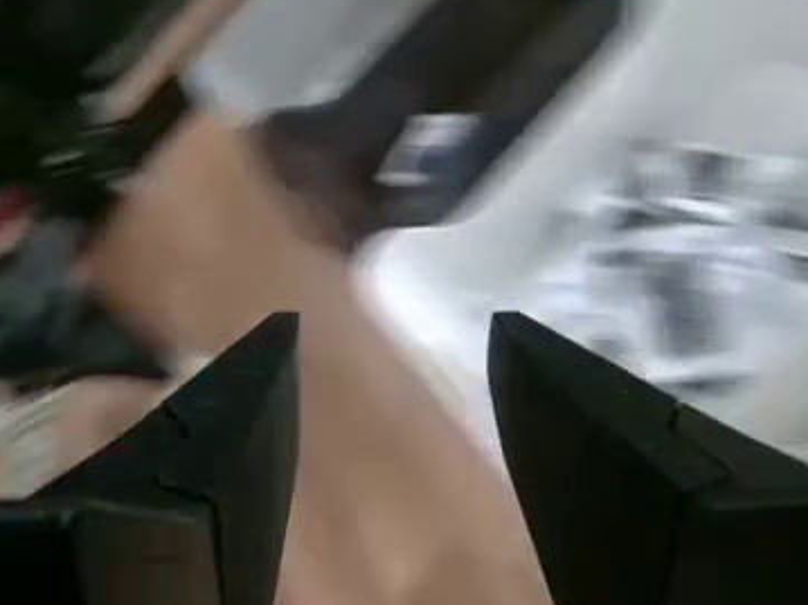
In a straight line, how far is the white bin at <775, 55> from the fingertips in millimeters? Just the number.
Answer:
265
